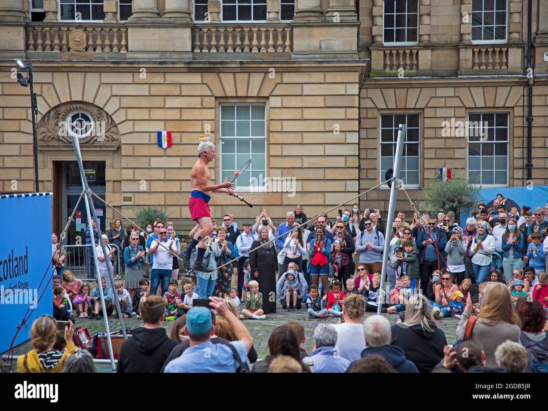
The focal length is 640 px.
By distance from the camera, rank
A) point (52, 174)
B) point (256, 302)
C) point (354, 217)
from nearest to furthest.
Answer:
1. point (256, 302)
2. point (354, 217)
3. point (52, 174)

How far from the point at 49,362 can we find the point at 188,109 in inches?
556

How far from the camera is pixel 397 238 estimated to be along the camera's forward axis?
12803mm

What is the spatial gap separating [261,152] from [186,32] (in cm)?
407

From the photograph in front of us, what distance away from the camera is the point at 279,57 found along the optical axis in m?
18.6

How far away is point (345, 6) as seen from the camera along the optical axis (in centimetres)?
1841

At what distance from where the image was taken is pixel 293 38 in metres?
18.5

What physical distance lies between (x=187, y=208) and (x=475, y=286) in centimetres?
1306

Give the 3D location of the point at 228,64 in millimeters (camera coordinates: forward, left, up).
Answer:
(18434, 1311, 4049)

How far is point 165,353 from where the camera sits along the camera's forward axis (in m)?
5.01

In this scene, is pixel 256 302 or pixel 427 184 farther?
pixel 427 184

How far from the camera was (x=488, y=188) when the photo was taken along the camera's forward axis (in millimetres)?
20938

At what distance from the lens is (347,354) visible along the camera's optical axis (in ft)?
18.4

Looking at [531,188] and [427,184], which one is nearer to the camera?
[531,188]

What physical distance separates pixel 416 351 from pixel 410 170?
17.5 meters

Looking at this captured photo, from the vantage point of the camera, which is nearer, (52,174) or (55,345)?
(55,345)

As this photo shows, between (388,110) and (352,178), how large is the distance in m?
4.30

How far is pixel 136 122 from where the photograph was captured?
1868cm

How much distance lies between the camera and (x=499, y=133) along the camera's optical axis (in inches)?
863

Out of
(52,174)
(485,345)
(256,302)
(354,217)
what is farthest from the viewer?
(52,174)

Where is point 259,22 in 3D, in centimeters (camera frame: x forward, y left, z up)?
(1878, 43, 536)

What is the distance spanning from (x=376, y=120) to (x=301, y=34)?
4.85 metres

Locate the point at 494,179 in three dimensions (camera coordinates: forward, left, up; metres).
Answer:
(22.03, -7.59, 0.89)
